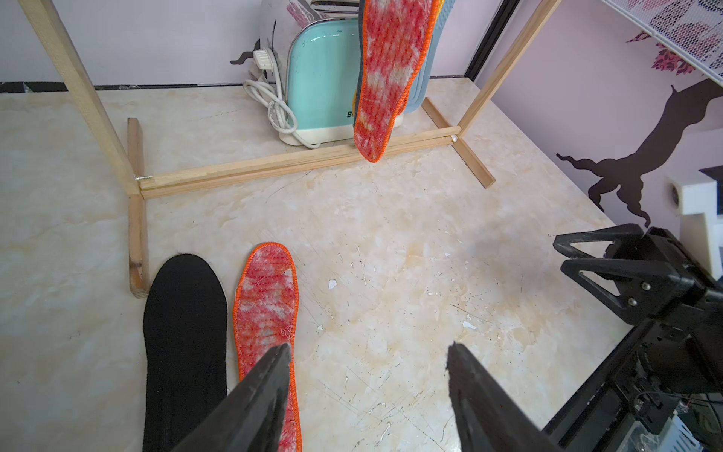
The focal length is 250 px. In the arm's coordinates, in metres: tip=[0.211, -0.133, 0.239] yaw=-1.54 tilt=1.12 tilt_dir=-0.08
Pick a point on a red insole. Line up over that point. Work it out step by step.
Red insole: at (266, 306)
Going straight down, the gripper lands at: (318, 396)
Gap right in the image ~ -0.072 m
Gap up in the image ~ 0.084 m
Image right, in the arm's axes = (cos(yaw), sin(yaw)) = (cos(-1.54), sin(-1.54)) = (0.031, -1.000)
Image up, in the arm's axes = (-sin(yaw), cos(yaw)) = (1.000, 0.031)
Move = gap right * image right + gap up * image up = -0.072 * (0.031, -1.000) + 0.084 * (1.000, 0.031) = (0.082, 0.075) m
Target = tip + move = (0.211, -0.133) + (0.082, 0.075) = (0.293, -0.058) m
Length of the move = sqrt(0.082**2 + 0.075**2) = 0.111 m
Already lined up (within 0.02 m)? 0.111 >= 0.02, so no
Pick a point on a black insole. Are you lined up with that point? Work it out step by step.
Black insole: at (183, 332)
Going straight down, the gripper lands at: (318, 396)
Gap right in the image ~ -0.151 m
Gap up in the image ~ 0.052 m
Image right, in the arm's axes = (cos(yaw), sin(yaw)) = (cos(-1.54), sin(-1.54)) = (0.031, -1.000)
Image up, in the arm's axes = (-sin(yaw), cos(yaw)) = (1.000, 0.031)
Move = gap right * image right + gap up * image up = -0.151 * (0.031, -1.000) + 0.052 * (1.000, 0.031) = (0.047, 0.153) m
Target = tip + move = (0.211, -0.133) + (0.047, 0.153) = (0.258, 0.020) m
Length of the move = sqrt(0.047**2 + 0.153**2) = 0.160 m
Lined up (within 0.02 m)? 0.160 >= 0.02, so no
